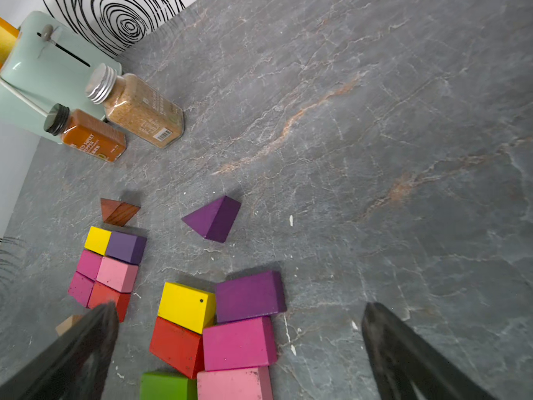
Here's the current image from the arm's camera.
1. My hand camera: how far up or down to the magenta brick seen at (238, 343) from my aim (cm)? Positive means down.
11.5
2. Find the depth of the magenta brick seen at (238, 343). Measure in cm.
20.1
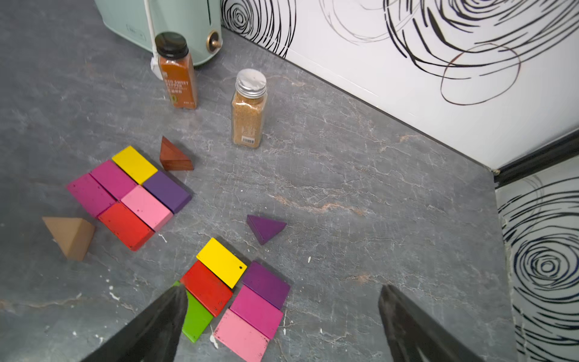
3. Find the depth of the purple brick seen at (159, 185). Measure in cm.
29.0
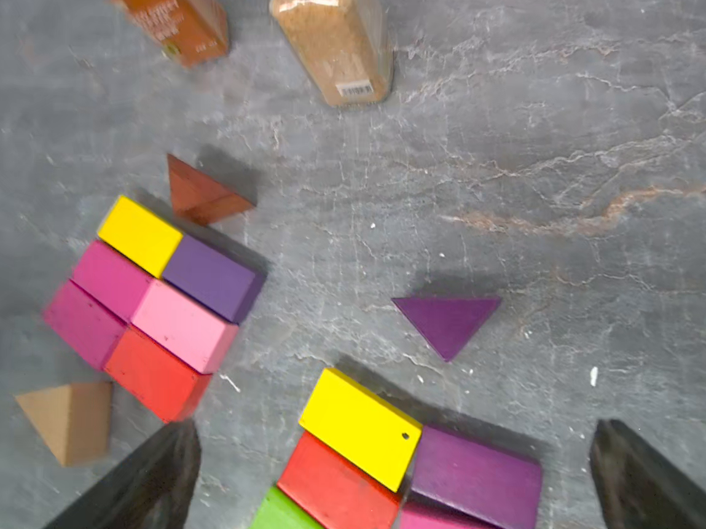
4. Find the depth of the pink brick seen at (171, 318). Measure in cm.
25.3
